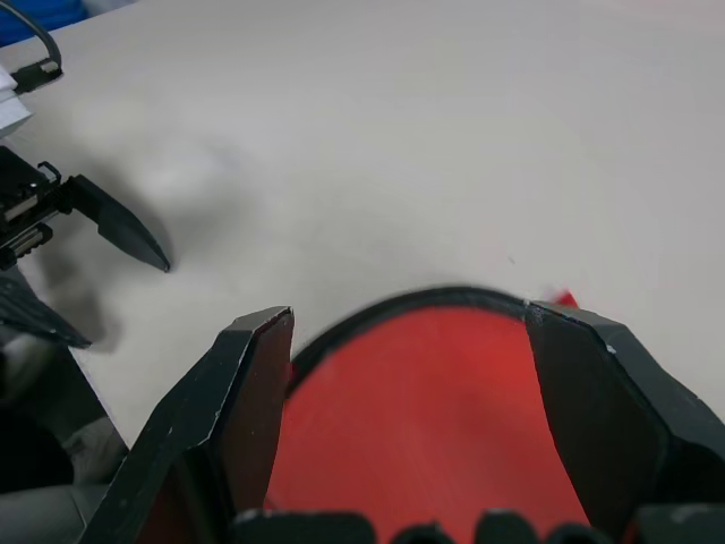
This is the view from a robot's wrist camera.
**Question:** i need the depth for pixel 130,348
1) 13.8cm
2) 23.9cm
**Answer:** 2

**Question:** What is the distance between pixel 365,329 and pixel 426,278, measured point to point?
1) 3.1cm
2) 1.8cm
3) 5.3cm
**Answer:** 3

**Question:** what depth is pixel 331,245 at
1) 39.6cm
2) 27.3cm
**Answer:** 2

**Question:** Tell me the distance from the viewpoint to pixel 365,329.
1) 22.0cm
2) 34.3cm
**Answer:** 1

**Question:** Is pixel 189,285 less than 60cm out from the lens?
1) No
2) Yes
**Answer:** 2

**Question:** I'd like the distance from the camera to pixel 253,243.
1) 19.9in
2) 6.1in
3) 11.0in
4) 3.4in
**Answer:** 3

